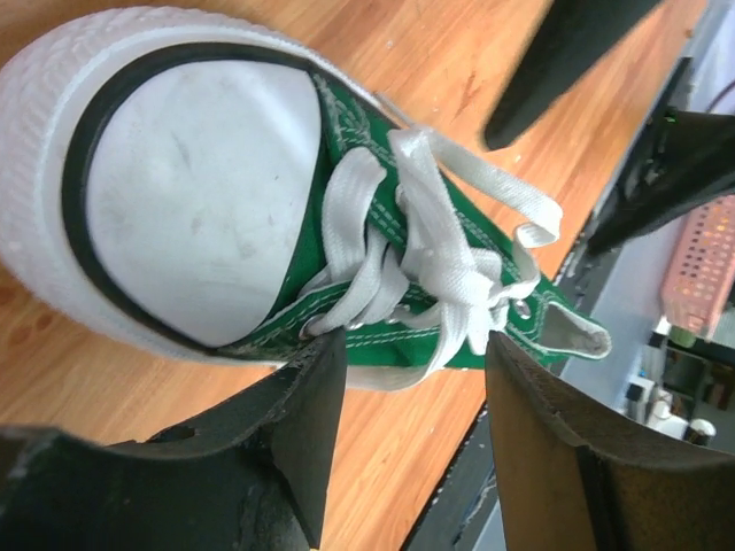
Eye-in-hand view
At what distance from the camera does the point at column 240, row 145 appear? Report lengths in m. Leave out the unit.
0.11
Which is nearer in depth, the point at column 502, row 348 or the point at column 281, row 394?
point at column 281, row 394
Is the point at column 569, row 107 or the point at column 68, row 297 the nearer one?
point at column 68, row 297
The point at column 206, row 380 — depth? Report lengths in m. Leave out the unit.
0.17
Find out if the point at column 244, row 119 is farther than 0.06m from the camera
yes
